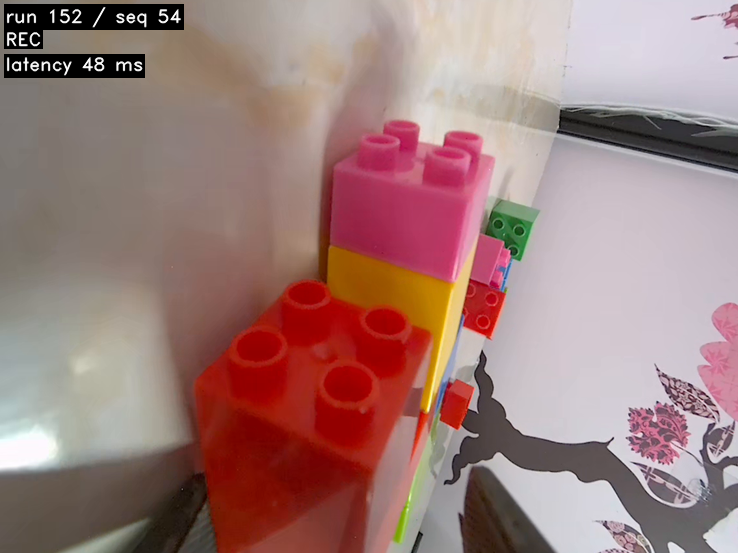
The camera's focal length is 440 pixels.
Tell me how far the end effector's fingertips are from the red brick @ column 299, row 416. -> 0.036 m
